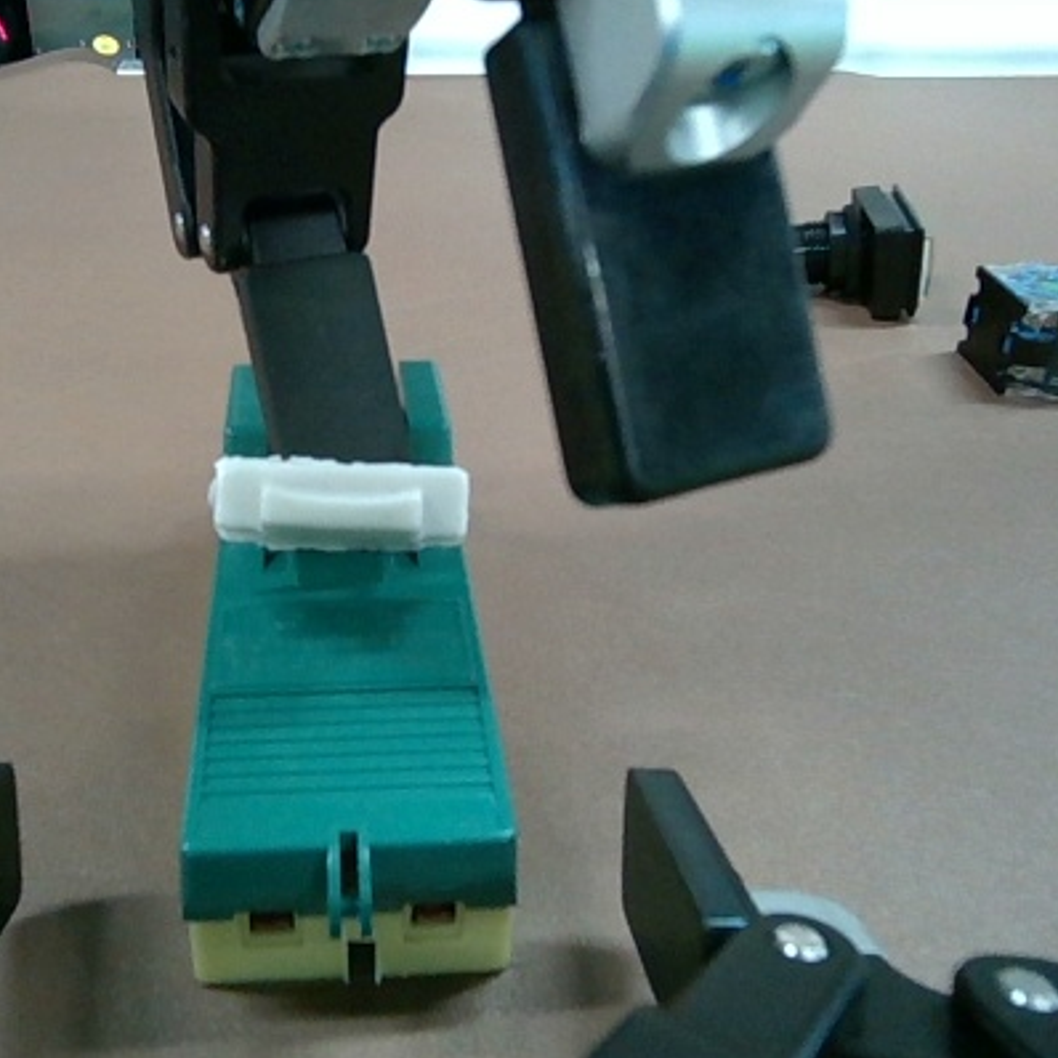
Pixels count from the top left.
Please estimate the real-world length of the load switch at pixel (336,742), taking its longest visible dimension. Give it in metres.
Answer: roughly 0.067 metres
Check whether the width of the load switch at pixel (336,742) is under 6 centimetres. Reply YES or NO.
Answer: YES
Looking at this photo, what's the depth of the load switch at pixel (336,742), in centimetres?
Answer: roughly 14.2 centimetres
